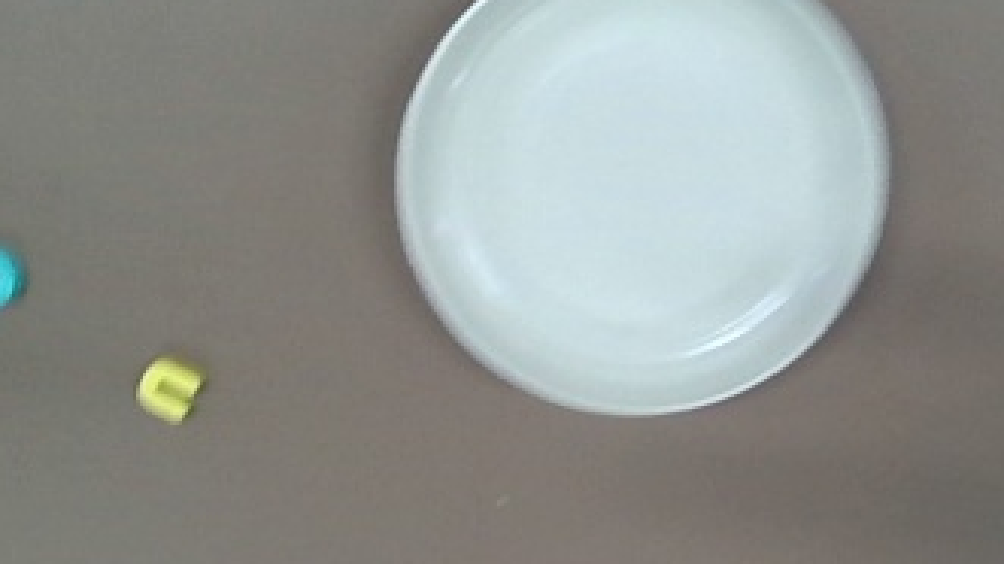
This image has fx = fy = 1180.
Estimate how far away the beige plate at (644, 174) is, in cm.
48.7
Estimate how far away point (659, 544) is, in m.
0.565
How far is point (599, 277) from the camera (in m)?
0.516
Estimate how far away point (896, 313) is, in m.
0.527
